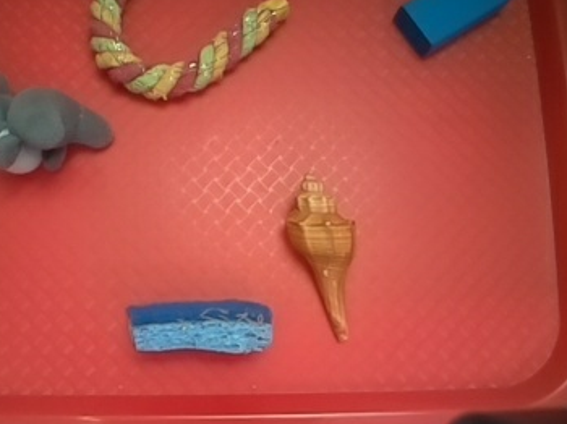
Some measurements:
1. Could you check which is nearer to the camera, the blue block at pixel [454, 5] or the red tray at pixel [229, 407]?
red tray
